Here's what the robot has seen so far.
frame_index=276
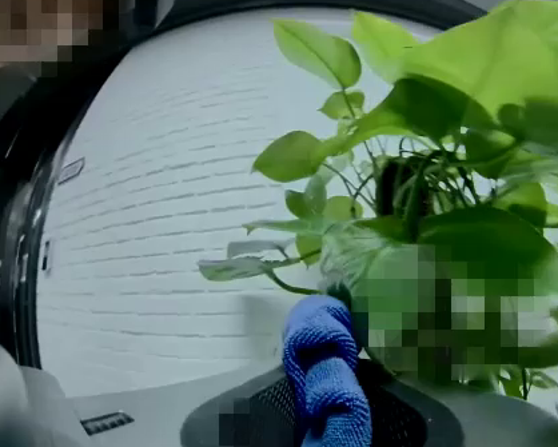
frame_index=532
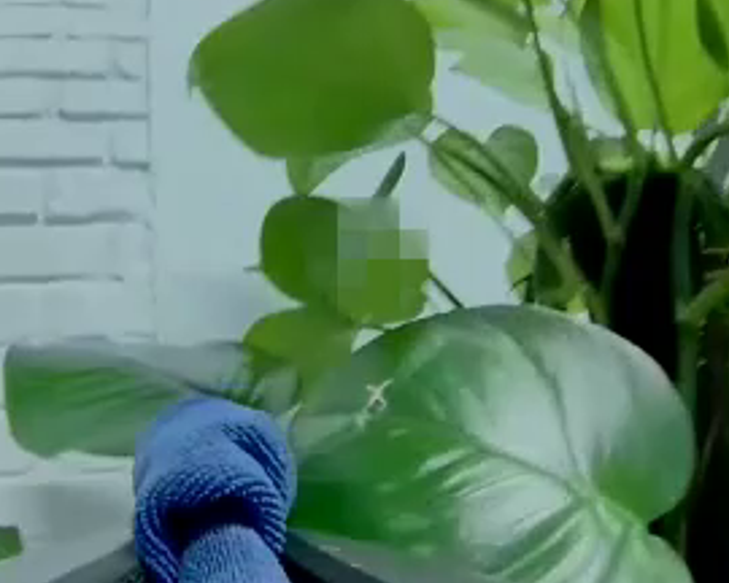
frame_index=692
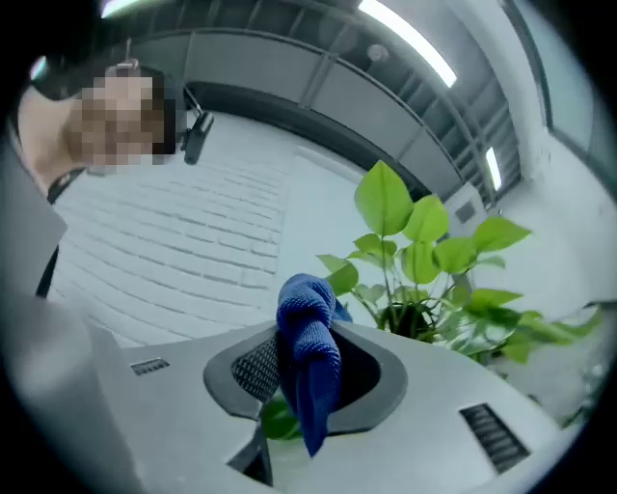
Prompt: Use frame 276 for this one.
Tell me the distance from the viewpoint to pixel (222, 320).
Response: 57.4cm

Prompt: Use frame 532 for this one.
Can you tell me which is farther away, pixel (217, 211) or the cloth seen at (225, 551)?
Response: pixel (217, 211)

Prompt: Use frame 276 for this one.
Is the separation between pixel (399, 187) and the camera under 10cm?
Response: no

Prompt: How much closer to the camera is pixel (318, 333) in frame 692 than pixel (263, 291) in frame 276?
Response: 50.5cm

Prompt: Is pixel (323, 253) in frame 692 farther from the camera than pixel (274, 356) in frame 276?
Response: yes

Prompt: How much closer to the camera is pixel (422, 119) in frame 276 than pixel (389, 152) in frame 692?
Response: 143.9cm

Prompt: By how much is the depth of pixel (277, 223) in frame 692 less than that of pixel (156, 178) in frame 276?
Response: 12.4cm

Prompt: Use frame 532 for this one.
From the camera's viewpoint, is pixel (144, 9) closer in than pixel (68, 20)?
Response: no

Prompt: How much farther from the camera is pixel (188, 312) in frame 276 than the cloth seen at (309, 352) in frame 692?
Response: 53.6cm

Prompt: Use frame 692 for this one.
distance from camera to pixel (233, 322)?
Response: 39.8cm

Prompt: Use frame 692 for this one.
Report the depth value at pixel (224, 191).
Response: 65.0cm

